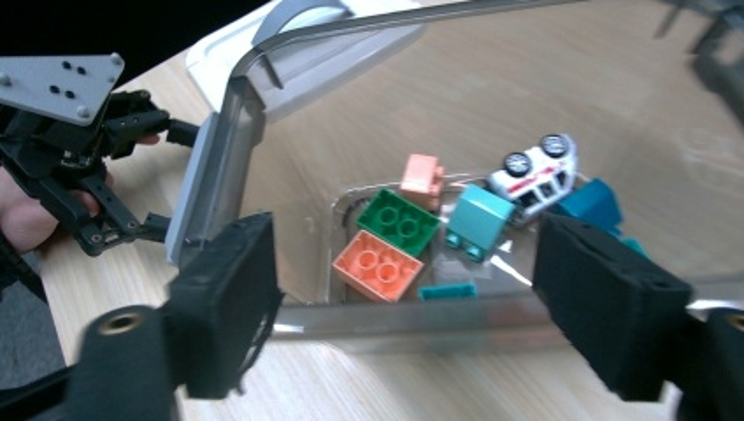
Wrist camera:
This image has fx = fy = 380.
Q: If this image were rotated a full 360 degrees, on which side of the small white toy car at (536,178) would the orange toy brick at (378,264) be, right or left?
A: Left
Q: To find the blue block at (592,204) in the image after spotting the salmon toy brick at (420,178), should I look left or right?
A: Right
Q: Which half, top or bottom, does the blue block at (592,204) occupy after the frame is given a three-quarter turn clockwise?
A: Top
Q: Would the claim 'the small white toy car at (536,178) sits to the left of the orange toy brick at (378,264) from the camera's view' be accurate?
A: No
